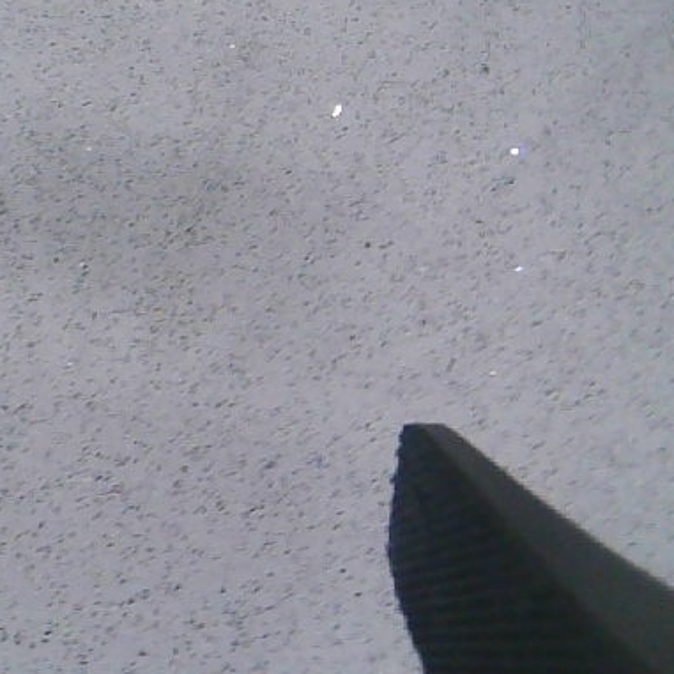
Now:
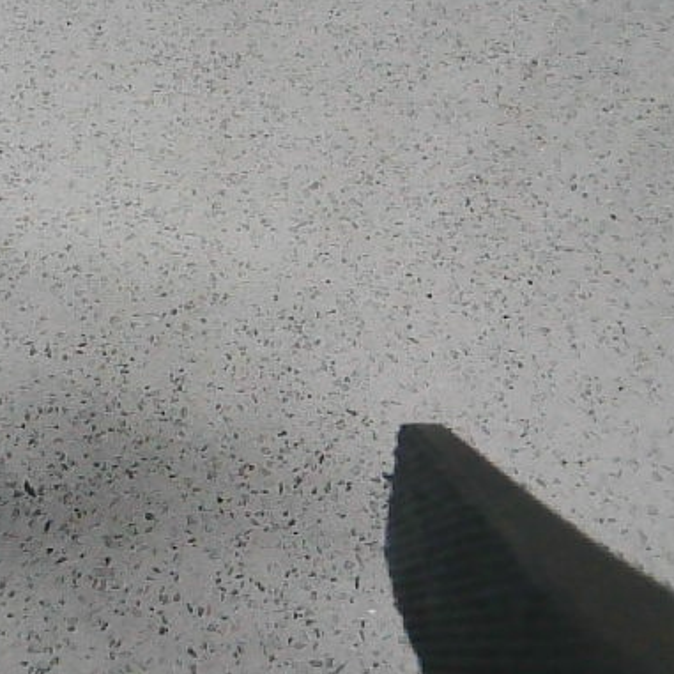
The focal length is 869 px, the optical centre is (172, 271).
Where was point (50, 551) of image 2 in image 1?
out of view
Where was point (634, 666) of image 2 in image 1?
on the gripper
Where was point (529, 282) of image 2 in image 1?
hidden
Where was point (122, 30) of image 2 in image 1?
[105, 273]
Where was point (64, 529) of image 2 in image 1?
out of view
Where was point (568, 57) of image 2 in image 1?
[518, 327]
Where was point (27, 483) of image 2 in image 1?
out of view
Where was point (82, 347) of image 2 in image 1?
[44, 635]
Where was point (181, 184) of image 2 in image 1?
[145, 459]
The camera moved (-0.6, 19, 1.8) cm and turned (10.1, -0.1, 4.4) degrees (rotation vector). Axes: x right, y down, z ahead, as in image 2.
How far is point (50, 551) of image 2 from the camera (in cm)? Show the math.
Match in image 1: out of view, so can't triangulate
Estimated depth ≈ 27.8 cm
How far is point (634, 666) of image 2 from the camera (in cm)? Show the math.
Match in image 1: it moves with the camera, so can't triangulate
Estimated depth ≈ 6.4 cm
